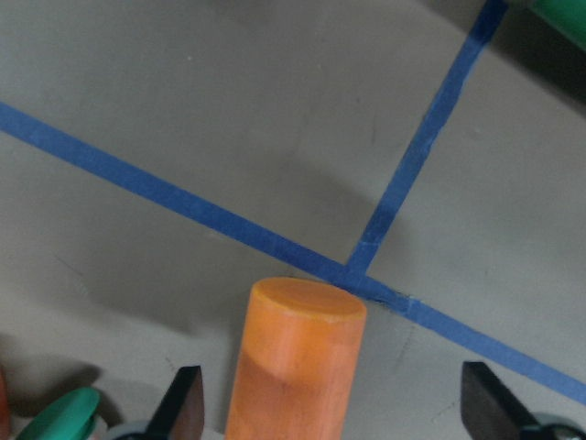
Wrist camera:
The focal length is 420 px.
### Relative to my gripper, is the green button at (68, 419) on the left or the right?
left

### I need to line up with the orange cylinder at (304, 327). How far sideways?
left 0.4in

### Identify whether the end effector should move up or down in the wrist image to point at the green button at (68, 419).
down

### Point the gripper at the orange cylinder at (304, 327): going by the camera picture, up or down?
up

